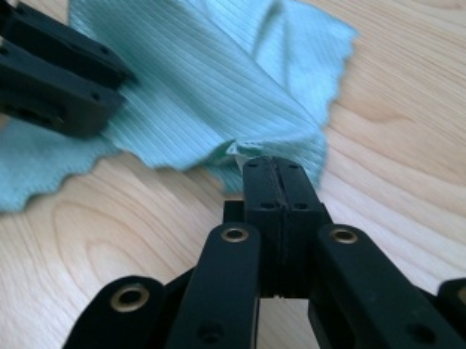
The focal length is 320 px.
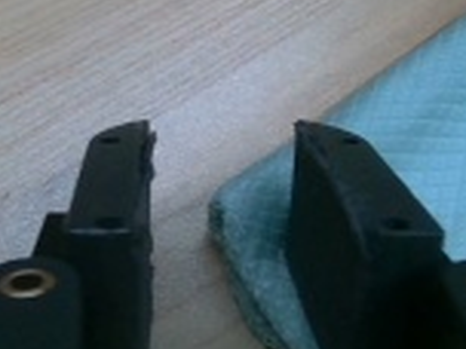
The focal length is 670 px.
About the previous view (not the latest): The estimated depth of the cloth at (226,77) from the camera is 111 mm.
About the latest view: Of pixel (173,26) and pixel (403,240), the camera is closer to pixel (403,240).
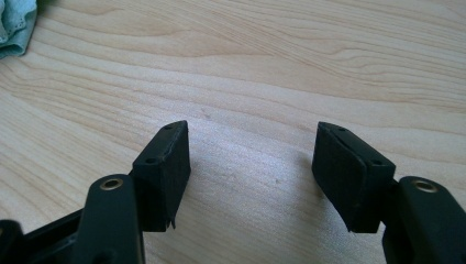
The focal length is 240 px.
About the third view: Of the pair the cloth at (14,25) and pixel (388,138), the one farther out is the cloth at (14,25).
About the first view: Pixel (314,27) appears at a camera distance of 152 mm.
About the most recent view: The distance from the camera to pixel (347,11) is 162 mm.
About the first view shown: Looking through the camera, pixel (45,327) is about 105 mm away.
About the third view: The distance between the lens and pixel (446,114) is 122 mm.
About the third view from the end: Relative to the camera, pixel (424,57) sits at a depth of 161 mm.
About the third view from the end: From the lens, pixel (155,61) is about 128 mm away.
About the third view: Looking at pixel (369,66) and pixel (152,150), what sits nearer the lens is pixel (152,150).
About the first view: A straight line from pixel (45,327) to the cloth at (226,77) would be 101 mm long.
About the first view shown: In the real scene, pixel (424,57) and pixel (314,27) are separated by 61 mm, point to point.
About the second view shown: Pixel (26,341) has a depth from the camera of 60 mm.
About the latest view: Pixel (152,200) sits 65 mm from the camera.
